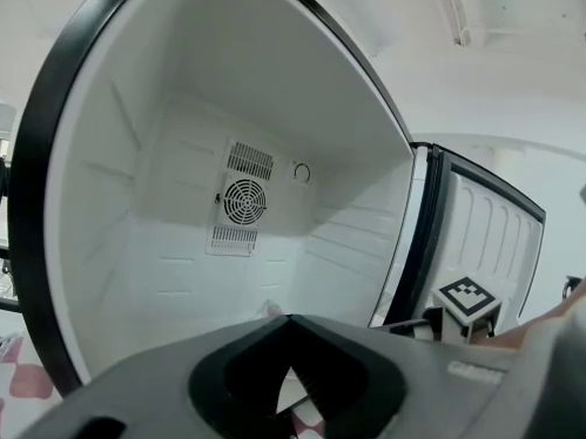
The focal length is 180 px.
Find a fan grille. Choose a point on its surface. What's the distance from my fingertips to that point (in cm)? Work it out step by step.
Where the fingertips would meet: pixel (295, 313), depth ≈ 11.0 cm
Fan grille: pixel (244, 201), depth ≈ 31.3 cm
Ahead = object depth - fingertip depth = 31.3 - 11.0 = 20.3 cm
Right of the fingertips ≈ -7.8 cm
Down from the fingertips ≈ -11.0 cm
Distance = √(ahead² + right² + down²) = √(20.3² + (-7.8)² + (-11.0)²) = 24.4 cm
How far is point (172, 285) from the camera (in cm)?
27.0
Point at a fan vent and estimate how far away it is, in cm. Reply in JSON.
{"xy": [247, 159], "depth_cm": 30.2}
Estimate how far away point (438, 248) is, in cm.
24.0
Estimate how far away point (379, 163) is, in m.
0.30
